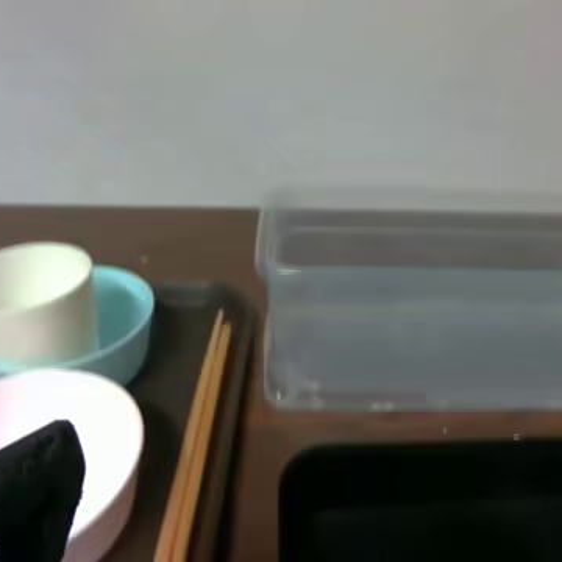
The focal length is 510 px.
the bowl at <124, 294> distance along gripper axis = 26.6 cm
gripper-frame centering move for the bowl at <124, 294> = Left: 15.0 cm, down: 9.6 cm
